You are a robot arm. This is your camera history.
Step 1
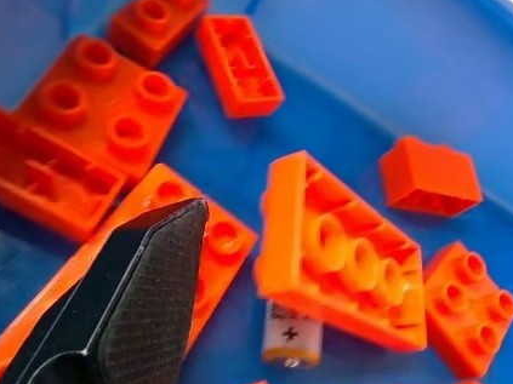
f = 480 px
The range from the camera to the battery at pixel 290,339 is 12.3 cm.
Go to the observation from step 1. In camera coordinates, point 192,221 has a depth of 10.1 cm.
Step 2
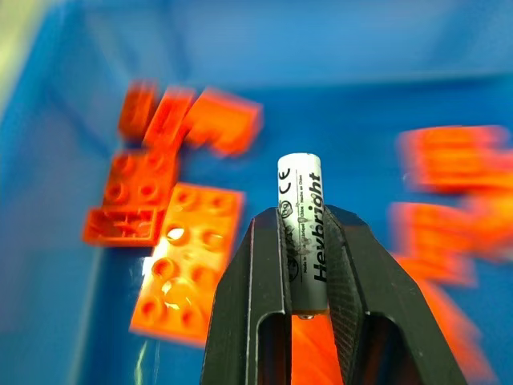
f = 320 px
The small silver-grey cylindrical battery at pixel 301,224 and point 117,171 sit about 11.2 cm from each other.
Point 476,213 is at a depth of 14.4 cm.
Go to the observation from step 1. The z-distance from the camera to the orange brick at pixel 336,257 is 11.8 cm.
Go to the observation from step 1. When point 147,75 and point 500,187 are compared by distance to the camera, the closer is point 147,75.
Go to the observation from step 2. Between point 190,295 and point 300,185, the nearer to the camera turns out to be point 300,185.
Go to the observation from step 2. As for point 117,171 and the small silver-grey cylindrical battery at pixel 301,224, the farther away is point 117,171.
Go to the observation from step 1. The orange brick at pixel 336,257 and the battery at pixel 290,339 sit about 2.5 cm from each other.
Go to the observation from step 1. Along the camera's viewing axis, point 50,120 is 12.1 cm out.
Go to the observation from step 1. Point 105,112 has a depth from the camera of 13.0 cm.
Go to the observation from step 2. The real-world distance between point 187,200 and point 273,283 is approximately 9.3 cm.
